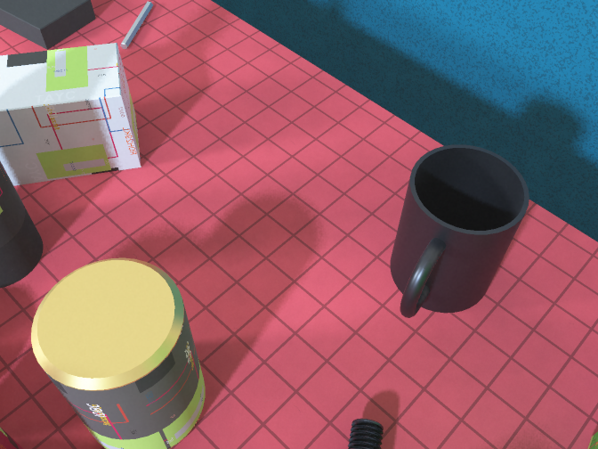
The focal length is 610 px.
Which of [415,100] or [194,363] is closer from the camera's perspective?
[194,363]

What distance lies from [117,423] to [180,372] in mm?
42

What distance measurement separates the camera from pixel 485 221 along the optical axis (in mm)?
441

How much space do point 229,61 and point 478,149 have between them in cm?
29.4

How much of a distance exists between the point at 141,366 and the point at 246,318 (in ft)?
0.472

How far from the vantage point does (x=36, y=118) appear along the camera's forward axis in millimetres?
452

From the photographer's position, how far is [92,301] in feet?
1.018

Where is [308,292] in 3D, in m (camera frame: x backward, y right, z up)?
(-0.443, 0.007, -0.049)

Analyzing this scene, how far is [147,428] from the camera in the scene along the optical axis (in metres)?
0.336

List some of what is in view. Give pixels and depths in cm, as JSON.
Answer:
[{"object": "mug", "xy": [463, 202], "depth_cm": 44.4}, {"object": "can", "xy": [122, 353], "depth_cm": 29.4}, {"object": "box", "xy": [55, 111], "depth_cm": 45.1}]

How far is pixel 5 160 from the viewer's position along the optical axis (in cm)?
47.7

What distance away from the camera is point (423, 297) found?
16.22 inches

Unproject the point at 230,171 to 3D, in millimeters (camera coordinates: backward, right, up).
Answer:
(-513, -57, 44)

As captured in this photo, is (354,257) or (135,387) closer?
(135,387)

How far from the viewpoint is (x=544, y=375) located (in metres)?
0.406

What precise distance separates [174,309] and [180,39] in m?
0.391

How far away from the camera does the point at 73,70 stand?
0.468m
